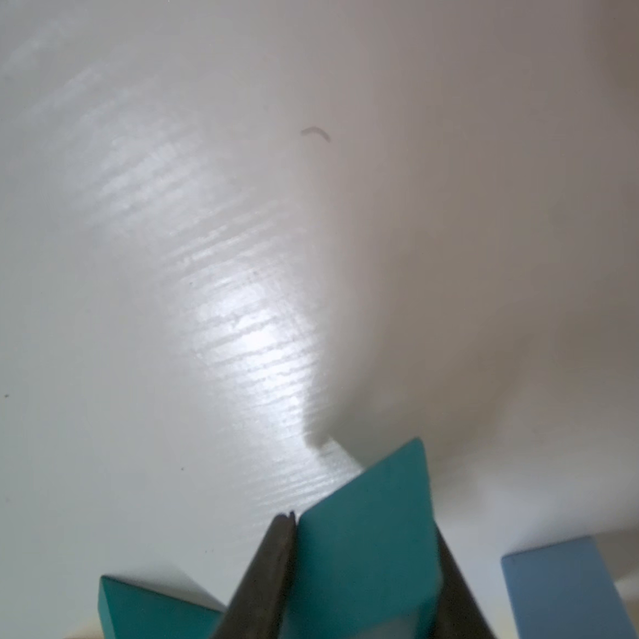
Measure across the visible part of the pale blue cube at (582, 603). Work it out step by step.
Actual size ≈ 2.8 cm
Endpoints: (515, 620), (619, 595)
Apparent size = √((619 − 515)² + (620 − 595)²) = 107 px
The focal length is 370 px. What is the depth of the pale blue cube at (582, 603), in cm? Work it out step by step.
Depth = focal length × actual size / apparent size = 370 × 2.8 / 107 = 9.7 cm
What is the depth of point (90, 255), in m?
0.082
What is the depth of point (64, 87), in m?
0.067
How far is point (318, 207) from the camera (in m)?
0.074
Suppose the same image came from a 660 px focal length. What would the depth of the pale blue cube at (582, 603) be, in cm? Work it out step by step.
Depth = focal length × actual size / apparent size = 660 × 2.8 / 107 = 17.3 cm
